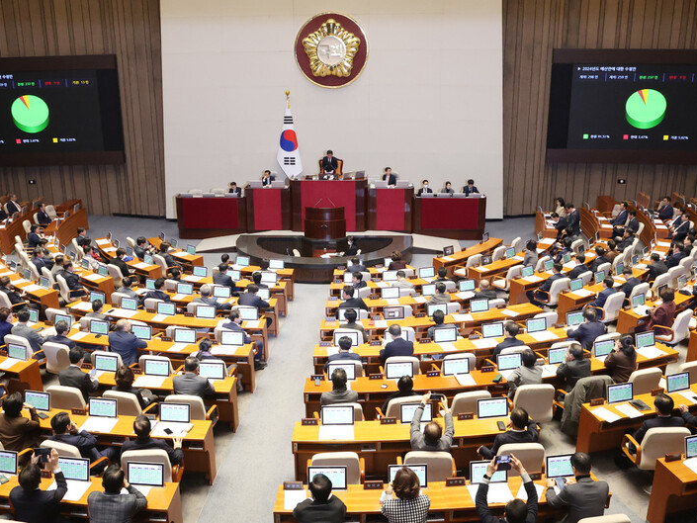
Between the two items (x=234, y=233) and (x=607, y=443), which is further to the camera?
(x=234, y=233)

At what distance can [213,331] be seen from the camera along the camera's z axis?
9.96 m

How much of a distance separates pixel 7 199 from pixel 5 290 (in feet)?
31.3

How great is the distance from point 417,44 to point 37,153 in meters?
12.3

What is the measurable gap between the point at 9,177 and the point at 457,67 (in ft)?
48.8

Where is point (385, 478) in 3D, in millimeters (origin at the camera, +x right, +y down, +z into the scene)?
(400, 2372, 6952)

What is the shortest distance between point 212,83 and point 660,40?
1347 centimetres

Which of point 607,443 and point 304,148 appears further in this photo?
point 304,148

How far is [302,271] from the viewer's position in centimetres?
1457

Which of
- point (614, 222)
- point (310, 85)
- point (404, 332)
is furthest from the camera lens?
point (310, 85)

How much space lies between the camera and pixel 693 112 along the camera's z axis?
1872 cm

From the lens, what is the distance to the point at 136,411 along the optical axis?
7.04 meters

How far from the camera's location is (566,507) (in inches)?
210

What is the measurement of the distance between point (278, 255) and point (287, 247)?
2.82 feet

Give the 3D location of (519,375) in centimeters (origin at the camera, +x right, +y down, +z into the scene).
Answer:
(205, 136, 764)

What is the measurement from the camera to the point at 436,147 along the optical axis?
19527 mm

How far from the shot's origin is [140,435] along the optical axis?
601 centimetres

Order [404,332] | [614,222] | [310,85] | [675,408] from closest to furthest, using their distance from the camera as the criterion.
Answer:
1. [675,408]
2. [404,332]
3. [614,222]
4. [310,85]

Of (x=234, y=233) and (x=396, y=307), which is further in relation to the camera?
(x=234, y=233)

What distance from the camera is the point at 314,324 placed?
472 inches

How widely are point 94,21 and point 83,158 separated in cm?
422

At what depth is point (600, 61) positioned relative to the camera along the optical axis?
730 inches

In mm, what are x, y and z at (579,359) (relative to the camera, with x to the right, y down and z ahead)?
(2840, 1202, 7828)
